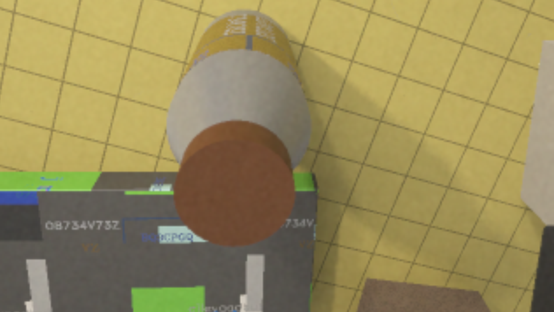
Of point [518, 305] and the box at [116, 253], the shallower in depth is the box at [116, 253].
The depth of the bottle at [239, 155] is 12.9cm.
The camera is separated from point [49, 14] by 25.3cm.
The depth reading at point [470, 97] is 27.8cm.
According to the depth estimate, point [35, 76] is 26.5cm from the camera.
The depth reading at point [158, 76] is 26.7cm.
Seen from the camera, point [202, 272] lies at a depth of 29.3cm.
